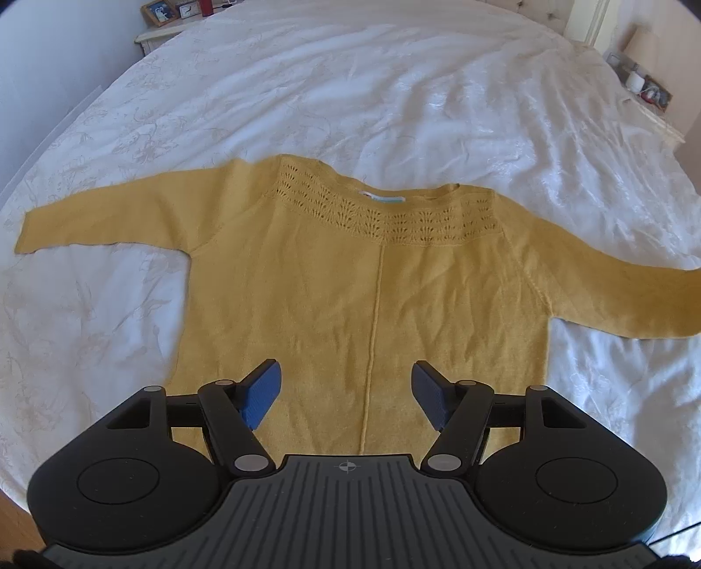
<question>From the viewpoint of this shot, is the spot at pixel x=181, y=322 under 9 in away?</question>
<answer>no</answer>
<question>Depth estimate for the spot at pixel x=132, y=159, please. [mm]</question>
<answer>438 mm.</answer>
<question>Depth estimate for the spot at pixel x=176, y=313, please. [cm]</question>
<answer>That's 33.4 cm.</answer>
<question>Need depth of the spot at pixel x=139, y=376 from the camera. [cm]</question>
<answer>Estimated at 29.6 cm.</answer>
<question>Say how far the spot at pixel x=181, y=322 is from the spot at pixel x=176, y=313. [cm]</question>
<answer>It's about 1.4 cm.</answer>
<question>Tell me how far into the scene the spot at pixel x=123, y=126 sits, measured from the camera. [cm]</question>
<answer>That's 47.7 cm.</answer>
